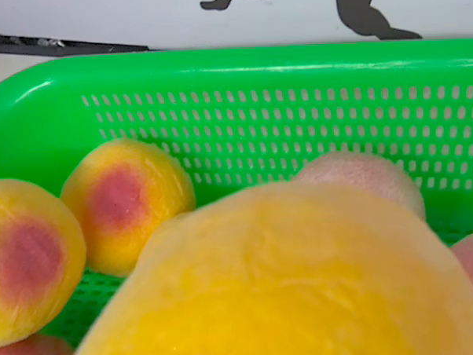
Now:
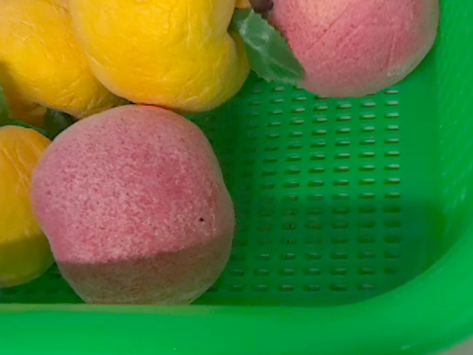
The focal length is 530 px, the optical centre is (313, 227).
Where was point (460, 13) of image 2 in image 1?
out of view
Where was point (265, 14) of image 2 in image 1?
hidden
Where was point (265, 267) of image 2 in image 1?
out of view
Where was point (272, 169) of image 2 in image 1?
out of view
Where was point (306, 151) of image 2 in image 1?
out of view
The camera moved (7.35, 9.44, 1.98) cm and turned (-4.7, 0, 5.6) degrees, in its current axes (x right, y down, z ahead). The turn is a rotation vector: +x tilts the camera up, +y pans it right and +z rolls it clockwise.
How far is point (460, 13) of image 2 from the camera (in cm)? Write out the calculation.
In image 1: out of view, so can't triangulate
Depth ~ 19.2 cm
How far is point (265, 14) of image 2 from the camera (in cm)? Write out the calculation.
In image 1: hidden, so can't triangulate
Depth ~ 23.8 cm
